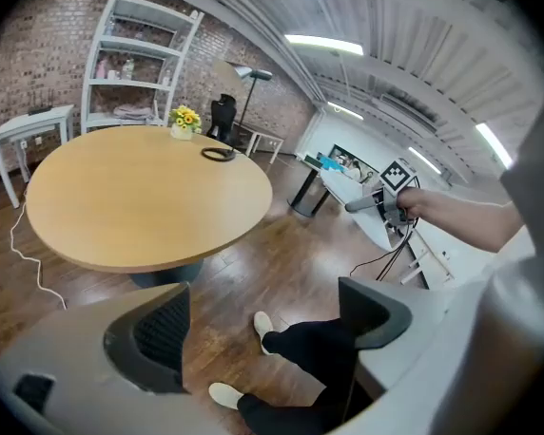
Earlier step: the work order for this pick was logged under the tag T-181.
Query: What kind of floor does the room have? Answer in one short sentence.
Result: The room has a brown wood-look floor.
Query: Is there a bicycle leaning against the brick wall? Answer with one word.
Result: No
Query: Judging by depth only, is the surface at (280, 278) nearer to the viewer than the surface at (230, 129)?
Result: Yes
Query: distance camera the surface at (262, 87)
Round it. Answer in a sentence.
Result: The depth is 2.7 metres.
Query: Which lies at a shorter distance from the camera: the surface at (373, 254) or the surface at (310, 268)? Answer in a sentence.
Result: The nearer one is the surface at (310, 268).
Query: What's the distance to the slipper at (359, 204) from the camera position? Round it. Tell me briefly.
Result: Estimated at 0.4 metres.
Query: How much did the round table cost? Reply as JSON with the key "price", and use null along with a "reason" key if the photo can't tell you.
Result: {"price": null, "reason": "The photo doesn't show what the table cost."}
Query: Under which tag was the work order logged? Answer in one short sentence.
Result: The work order was logged under the tag T-181.
